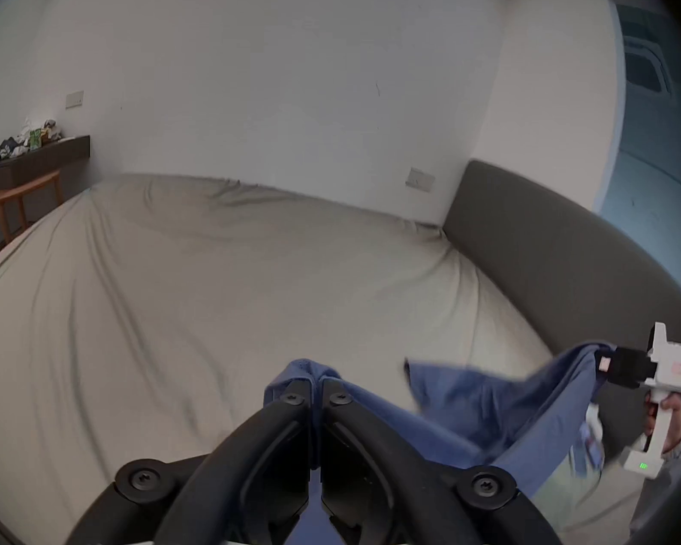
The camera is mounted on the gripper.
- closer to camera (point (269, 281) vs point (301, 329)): point (301, 329)
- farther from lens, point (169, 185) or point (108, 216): point (169, 185)
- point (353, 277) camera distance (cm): 70.8
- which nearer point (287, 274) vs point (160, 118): point (287, 274)
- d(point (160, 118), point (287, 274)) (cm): 113.6
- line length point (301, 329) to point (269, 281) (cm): 16.0
